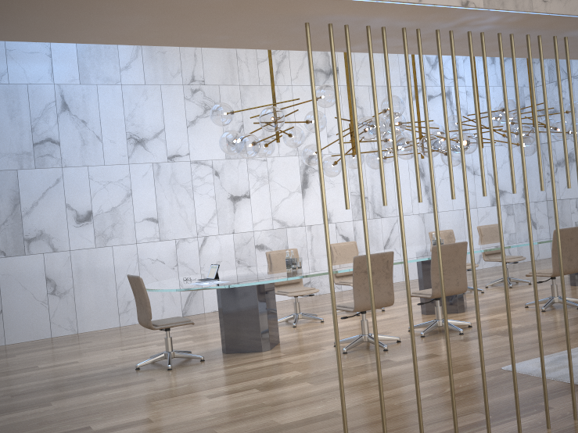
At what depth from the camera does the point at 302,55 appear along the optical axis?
12.4 metres

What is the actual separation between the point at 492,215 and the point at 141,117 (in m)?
7.45

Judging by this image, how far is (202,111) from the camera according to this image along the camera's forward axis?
37.8 feet

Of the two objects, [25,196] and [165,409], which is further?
[25,196]

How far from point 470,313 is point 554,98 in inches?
301

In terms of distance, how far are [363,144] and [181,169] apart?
3.56m

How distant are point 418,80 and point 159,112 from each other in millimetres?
5276

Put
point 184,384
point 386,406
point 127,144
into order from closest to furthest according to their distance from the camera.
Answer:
point 386,406 → point 184,384 → point 127,144

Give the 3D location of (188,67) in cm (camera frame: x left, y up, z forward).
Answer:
(164, 245, 1143)

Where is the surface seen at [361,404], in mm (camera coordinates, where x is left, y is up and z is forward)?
(-547, -1411, 5194)

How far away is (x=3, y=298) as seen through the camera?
1006 centimetres

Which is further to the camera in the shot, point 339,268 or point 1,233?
point 1,233

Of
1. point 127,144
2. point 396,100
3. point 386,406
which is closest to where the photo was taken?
point 386,406

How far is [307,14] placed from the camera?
11.9 ft

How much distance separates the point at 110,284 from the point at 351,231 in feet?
14.5

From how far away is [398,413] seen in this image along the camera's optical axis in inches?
191

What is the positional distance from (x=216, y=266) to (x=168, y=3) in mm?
4809

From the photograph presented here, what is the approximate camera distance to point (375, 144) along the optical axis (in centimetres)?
1302

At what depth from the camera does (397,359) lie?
21.6 feet

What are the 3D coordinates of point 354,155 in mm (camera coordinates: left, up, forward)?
(-868, 810, 9126)

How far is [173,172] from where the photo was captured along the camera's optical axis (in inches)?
443

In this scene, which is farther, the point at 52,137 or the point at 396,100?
the point at 52,137

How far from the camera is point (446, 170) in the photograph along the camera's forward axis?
13749 mm
